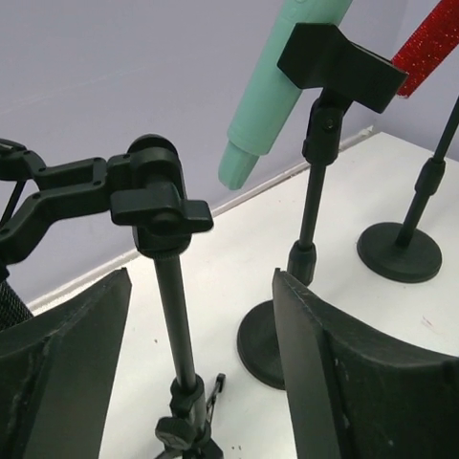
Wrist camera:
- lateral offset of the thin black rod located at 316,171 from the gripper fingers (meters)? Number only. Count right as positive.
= 0.078
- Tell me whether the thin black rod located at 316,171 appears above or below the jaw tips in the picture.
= Above.
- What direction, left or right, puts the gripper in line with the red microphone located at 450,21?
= right
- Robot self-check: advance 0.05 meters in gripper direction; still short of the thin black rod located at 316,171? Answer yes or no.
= Yes.
